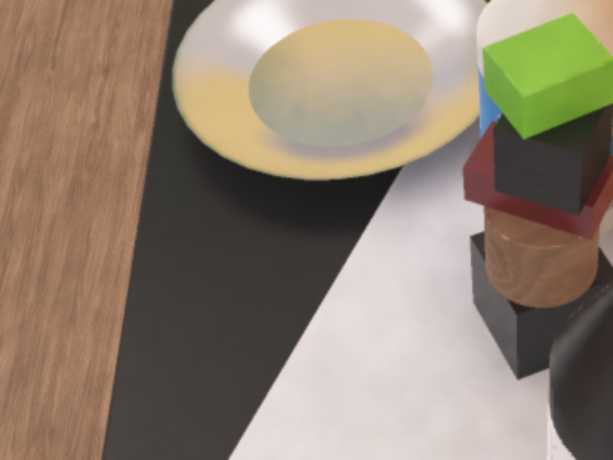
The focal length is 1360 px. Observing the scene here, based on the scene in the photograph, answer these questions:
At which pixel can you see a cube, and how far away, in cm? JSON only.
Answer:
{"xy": [554, 160], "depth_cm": 49.0}

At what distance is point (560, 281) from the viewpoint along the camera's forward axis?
53.9 cm

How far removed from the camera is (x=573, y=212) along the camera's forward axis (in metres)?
0.506

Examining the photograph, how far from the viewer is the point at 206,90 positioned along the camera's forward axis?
28.00 inches

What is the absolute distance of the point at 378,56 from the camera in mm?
727

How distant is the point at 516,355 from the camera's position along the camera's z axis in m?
0.574

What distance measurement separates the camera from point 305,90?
716 mm

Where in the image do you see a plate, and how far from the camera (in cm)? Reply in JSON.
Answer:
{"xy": [332, 65], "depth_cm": 72.7}

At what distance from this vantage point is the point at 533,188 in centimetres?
50.7

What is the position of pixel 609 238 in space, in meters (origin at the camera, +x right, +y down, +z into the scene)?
(0.142, 0.004, 0.631)

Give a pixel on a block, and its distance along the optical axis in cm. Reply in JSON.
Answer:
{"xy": [548, 74], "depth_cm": 47.6}

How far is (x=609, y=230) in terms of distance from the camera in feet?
2.081
